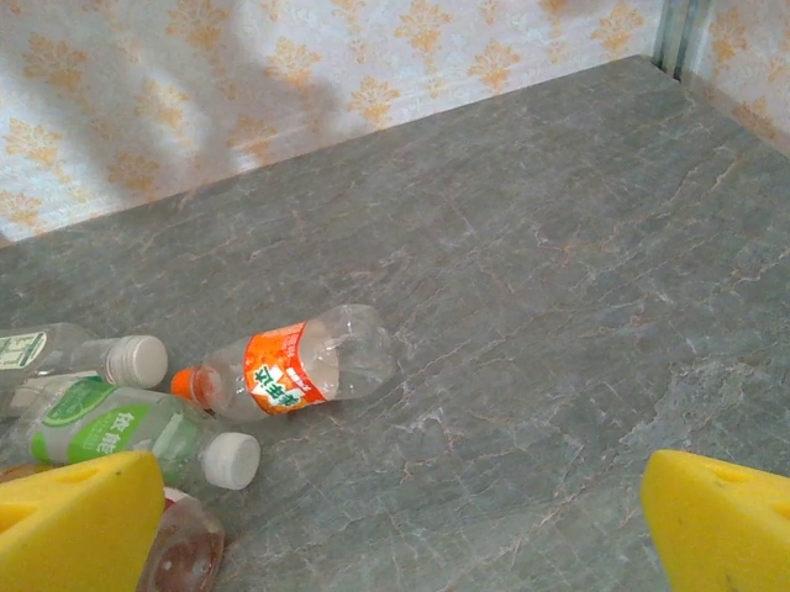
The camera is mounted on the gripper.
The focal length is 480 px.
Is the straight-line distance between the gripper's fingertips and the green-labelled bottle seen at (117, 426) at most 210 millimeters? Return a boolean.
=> false
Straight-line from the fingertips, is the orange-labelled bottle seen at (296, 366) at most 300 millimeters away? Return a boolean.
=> true
